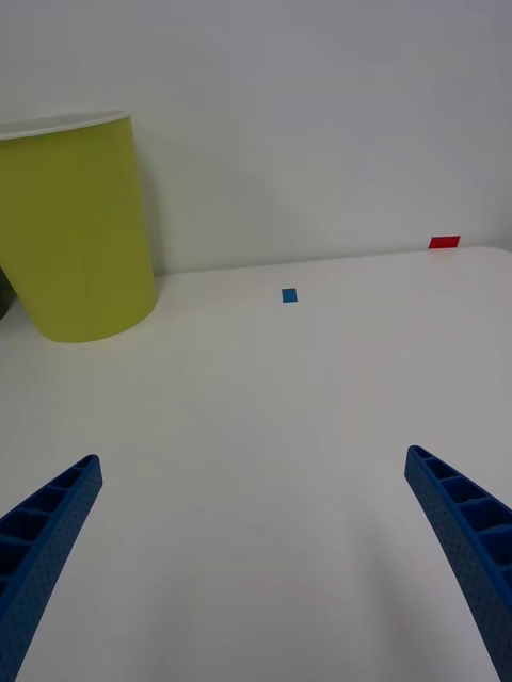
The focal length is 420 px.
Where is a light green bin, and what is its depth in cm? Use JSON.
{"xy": [74, 228], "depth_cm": 41.9}
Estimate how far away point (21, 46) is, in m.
0.478
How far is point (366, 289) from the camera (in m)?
0.553
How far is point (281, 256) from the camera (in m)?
0.641
